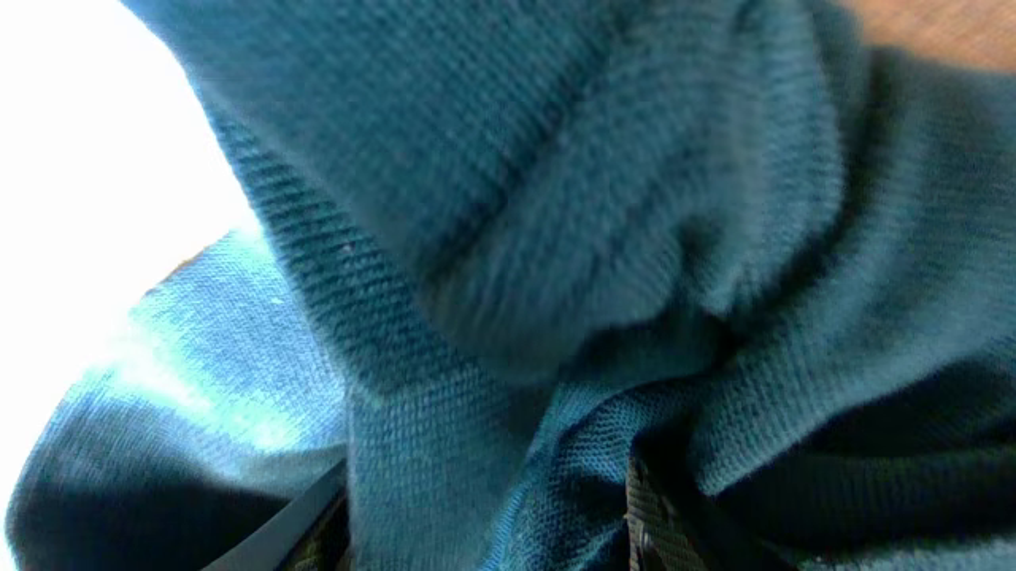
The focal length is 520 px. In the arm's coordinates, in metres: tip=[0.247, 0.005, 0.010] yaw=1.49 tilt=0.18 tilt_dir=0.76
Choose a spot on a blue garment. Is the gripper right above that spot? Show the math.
Blue garment: at (637, 213)
Going straight down, the gripper lands at: (504, 468)
Offset right in the picture ≈ 0.020 m
Offset up in the picture ≈ 0.048 m
Picture right, in the arm's axes = (cos(yaw), sin(yaw)) = (cos(1.49), sin(1.49)) = (0.081, 0.997)
Picture up, in the arm's axes = (-sin(yaw), cos(yaw)) = (-0.997, 0.081)
Move = offset right · picture right + offset up · picture up = 0.020 · (0.081, 0.997) + 0.048 · (-0.997, 0.081) = (-0.046, 0.024) m
Goal = tip + move = (0.247, 0.005) + (-0.046, 0.024) = (0.201, 0.029) m
Length of the move = √((-0.046)² + 0.024²) = 0.052 m
Lined up (within 0.02 m)? 0.052 ≥ 0.02, so no
